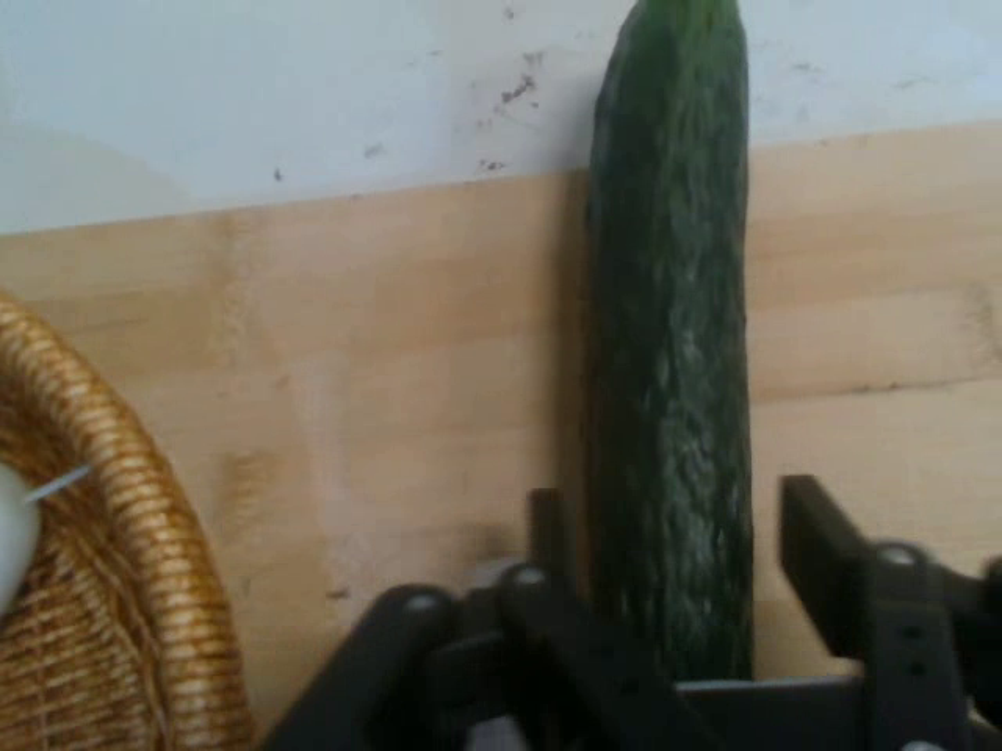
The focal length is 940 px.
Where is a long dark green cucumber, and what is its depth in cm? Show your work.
Location: (674, 313)
Edge pixels: (586, 341), (746, 339)
Size in pixels = sqrt((746 - 586)^2 + (341 - 339)^2) = 160 px
Real size: about 3.6 cm
Depth = focal length * real size / size in pixels = 940 * 3.6 / 160 = 21.1 cm
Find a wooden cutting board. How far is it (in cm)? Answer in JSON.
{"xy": [392, 346], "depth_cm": 25.0}
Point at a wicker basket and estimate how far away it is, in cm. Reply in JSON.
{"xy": [110, 517], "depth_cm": 16.4}
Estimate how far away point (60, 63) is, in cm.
30.8
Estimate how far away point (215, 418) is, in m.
0.248
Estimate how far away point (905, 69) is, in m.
0.275
